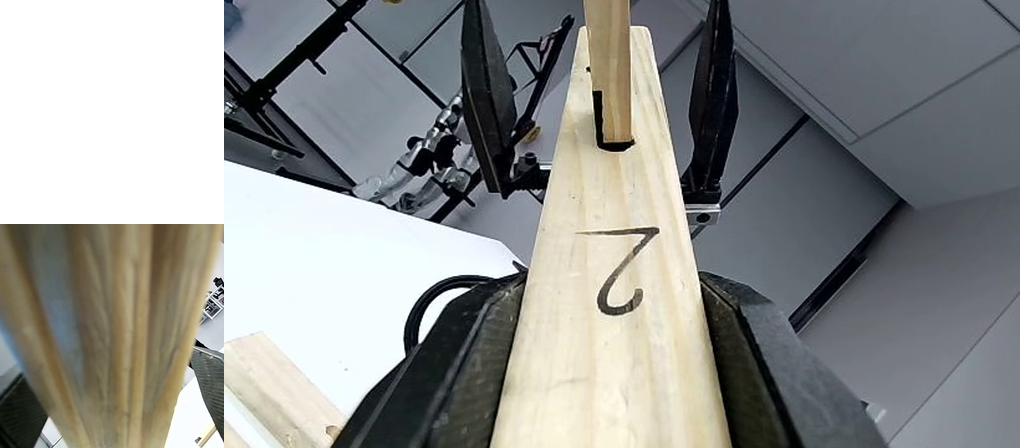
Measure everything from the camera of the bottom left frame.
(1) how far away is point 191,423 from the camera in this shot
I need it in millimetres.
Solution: The depth is 460mm.
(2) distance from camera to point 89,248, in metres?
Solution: I'd say 0.047m.
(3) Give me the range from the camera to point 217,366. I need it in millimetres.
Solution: I'd estimate 62mm.
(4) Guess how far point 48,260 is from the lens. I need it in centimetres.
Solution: 5.0cm.
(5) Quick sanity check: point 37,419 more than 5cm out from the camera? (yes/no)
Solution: yes
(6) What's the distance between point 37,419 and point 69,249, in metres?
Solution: approx 0.075m
